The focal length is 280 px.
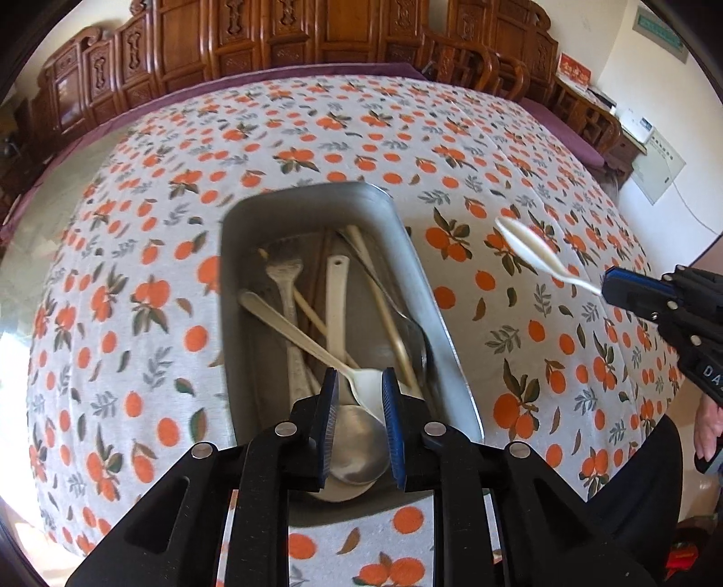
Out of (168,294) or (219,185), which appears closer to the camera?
(168,294)

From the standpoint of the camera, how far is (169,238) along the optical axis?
0.744 ft

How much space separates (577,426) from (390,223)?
0.246 m

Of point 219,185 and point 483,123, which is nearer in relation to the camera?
point 219,185

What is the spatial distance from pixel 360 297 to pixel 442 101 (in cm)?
49.9

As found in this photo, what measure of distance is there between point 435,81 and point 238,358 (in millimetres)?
1180

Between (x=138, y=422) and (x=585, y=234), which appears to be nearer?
(x=138, y=422)

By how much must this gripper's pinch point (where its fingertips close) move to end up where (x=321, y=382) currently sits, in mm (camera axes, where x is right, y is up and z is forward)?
(-26, -16, 49)

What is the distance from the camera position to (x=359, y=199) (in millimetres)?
209

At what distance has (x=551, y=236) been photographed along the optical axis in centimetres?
28.0

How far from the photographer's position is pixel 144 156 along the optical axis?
0.297 metres

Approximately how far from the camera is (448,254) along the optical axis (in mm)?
244

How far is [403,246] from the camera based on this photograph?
0.610 ft

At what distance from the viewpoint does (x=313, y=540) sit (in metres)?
0.133

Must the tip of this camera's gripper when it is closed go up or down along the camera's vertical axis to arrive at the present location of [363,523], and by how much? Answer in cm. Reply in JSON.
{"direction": "down", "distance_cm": 10.7}

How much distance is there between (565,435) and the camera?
17.5 centimetres

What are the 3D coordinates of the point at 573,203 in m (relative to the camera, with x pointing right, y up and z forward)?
(0.346, 0.168, 0.330)

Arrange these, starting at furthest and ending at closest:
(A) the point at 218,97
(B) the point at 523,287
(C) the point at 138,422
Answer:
(A) the point at 218,97
(B) the point at 523,287
(C) the point at 138,422

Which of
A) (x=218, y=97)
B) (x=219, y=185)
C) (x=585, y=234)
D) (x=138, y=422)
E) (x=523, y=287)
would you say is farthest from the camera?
(x=218, y=97)

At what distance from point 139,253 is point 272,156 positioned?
0.191 meters

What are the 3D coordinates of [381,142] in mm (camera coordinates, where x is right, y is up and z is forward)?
(27, 219, 323)

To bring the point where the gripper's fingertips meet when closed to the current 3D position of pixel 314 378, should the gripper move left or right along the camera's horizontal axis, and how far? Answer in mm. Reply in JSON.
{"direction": "left", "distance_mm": 30}

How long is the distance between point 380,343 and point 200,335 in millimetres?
138

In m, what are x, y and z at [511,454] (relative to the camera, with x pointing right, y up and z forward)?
(0.043, -0.042, 0.063)

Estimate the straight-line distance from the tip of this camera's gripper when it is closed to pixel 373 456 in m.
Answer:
0.044

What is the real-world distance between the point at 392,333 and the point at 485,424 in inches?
3.89

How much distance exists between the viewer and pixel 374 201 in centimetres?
20.6
